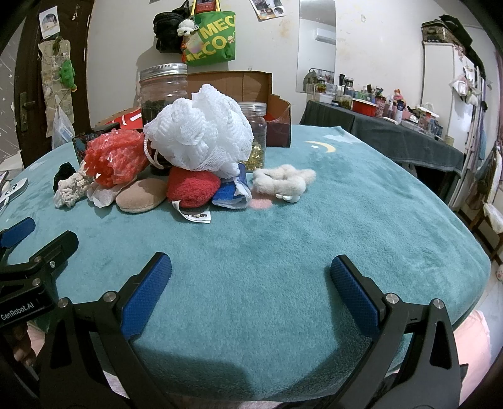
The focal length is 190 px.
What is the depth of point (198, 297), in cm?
9.0
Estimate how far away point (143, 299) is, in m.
0.070
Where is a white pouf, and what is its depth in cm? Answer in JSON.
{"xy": [201, 132], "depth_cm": 12.6}
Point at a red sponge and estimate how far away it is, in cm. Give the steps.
Pixel: (191, 187)
Endpoints: (190, 208), (195, 171)
Apparent span = √((195 - 190)² + (208 - 171)²) = 37 px
Real span ≈ 2.8 cm
Depth = focal length · real span / apparent span = 190 · 2.8 / 37 = 14.4 cm
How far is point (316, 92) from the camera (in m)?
1.161
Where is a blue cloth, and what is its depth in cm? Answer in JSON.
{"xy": [227, 195], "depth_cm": 15.4}
